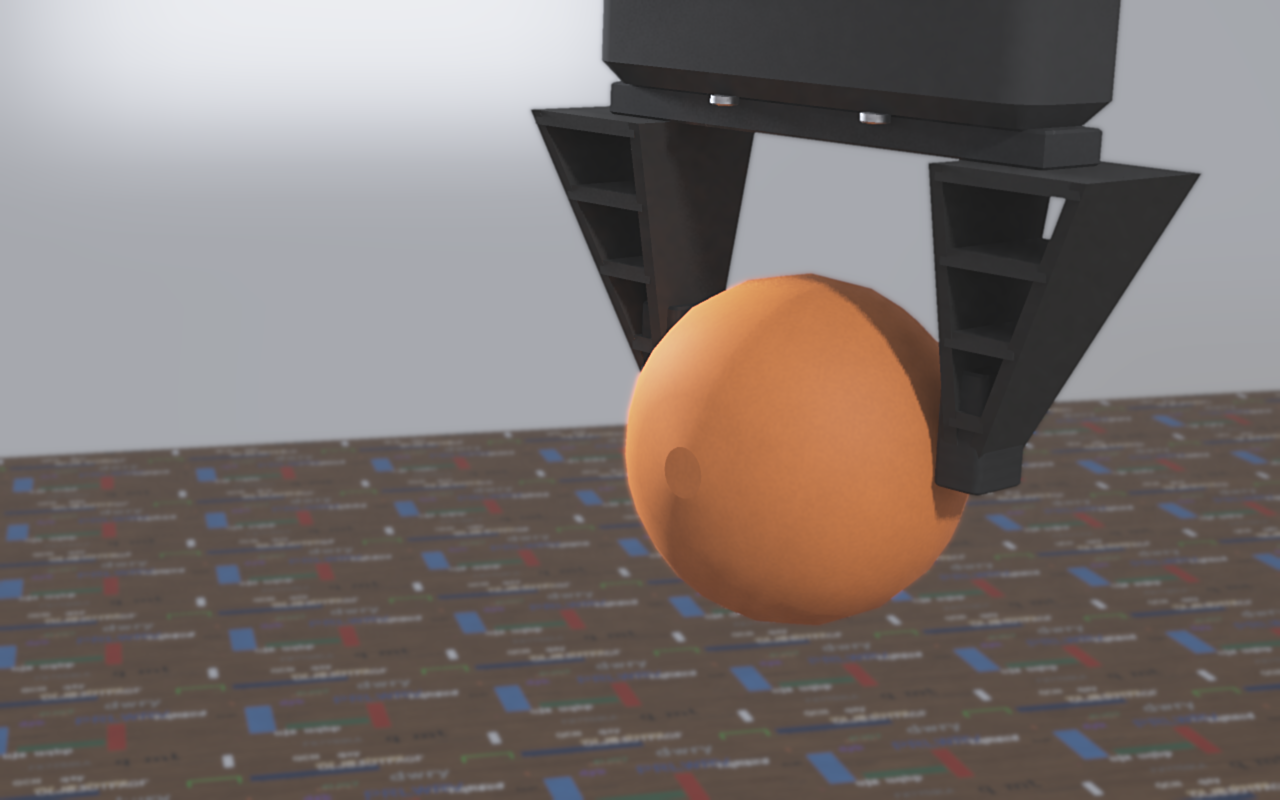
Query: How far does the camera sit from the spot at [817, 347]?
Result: ~0.35 metres
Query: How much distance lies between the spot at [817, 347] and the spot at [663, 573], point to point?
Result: ~3.33 metres
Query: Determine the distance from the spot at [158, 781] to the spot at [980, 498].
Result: ~1.93 metres
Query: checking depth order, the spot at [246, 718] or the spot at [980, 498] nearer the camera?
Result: the spot at [246, 718]
